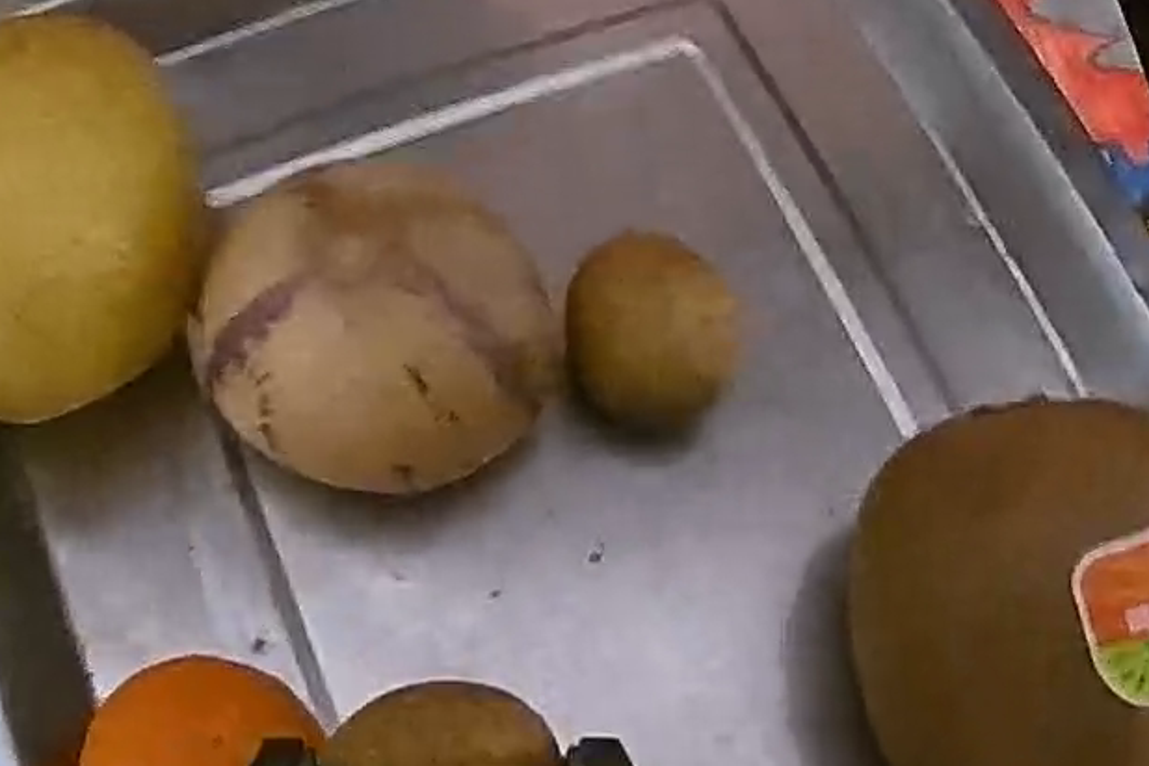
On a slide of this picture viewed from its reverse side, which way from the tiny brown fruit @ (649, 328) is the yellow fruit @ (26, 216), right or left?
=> Right
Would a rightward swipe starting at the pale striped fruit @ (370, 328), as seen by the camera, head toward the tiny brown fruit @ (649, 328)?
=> Yes
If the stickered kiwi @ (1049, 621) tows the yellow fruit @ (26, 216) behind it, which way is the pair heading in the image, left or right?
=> Right
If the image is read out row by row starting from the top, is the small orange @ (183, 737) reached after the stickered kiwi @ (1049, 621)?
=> Yes
